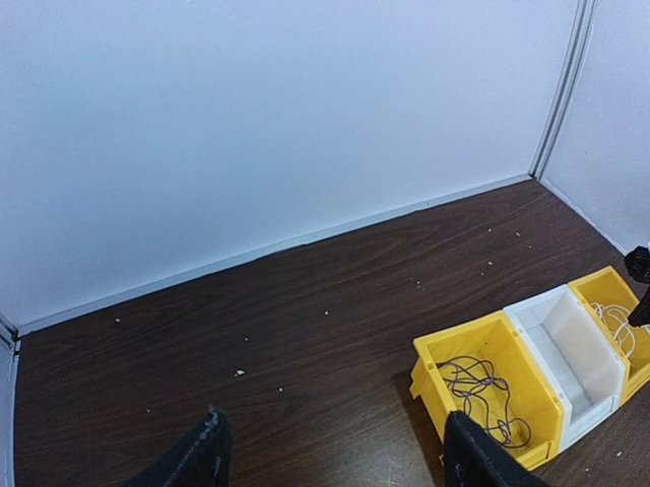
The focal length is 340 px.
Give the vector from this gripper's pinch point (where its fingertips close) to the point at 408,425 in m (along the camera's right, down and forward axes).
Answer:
(0.082, 0.139, 0.250)

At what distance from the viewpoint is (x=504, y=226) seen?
58.6cm

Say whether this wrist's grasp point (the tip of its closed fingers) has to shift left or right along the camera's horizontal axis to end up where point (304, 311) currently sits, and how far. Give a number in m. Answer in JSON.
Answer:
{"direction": "left", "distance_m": 0.041}

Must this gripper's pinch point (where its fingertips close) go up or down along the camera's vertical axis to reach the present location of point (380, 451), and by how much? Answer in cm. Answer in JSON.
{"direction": "down", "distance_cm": 15.9}

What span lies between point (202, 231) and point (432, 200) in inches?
16.61

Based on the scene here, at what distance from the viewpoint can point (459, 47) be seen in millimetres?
448

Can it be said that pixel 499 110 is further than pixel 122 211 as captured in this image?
Yes

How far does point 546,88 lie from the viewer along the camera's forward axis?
0.585m

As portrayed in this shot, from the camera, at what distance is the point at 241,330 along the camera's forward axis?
0.430 metres

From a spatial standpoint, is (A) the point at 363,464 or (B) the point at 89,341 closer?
(A) the point at 363,464

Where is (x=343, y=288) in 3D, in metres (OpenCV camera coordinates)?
(0.014, 0.049, 0.481)

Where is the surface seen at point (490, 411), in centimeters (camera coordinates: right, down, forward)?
(18.4, 18.5, 34.5)

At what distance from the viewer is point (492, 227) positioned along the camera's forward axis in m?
0.583

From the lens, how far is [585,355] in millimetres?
348

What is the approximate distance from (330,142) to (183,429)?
426mm

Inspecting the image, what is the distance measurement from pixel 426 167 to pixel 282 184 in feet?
0.884

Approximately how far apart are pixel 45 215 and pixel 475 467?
0.513m

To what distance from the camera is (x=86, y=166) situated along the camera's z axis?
339mm

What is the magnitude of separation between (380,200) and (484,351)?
0.322 metres

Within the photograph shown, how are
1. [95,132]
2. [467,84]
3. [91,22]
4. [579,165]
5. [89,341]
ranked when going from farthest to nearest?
1. [579,165]
2. [467,84]
3. [89,341]
4. [95,132]
5. [91,22]

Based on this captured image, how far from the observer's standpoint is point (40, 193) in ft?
1.060

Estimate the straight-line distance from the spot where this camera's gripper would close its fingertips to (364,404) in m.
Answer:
0.296

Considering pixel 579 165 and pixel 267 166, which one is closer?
pixel 267 166

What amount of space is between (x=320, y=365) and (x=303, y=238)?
22.6cm

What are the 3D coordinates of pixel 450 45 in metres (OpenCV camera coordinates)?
(0.180, -0.322, 0.439)

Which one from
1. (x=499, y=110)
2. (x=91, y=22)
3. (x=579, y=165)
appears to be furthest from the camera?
(x=579, y=165)

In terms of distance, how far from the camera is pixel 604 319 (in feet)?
1.358
